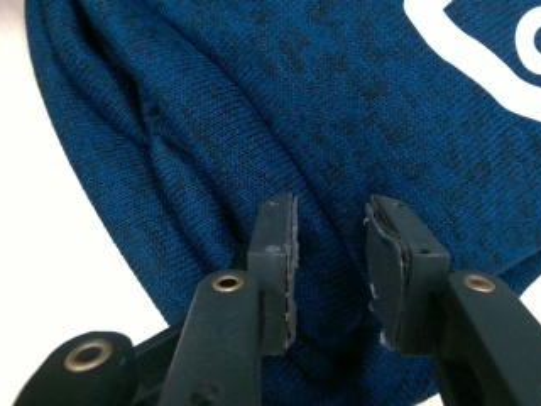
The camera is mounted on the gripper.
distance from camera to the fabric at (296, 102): 5 in
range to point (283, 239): 3 in
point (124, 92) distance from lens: 4 in
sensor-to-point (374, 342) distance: 4 in
